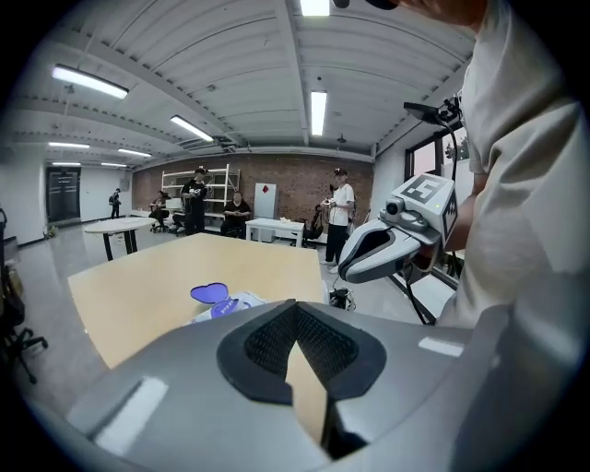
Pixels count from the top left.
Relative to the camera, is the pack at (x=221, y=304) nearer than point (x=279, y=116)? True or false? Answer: True
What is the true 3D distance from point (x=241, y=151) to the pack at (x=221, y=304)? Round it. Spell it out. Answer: Four hundred sixty-three centimetres
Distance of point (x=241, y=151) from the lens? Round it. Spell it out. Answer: Three hundred seventy-five centimetres
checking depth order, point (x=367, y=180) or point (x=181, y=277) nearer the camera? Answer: Point (x=181, y=277)
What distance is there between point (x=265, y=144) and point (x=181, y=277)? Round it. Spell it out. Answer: Four hundred sixty-nine centimetres
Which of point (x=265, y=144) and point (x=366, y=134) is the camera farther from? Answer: Point (x=265, y=144)
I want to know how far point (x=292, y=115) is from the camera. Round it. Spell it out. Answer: Two hundred forty-three centimetres
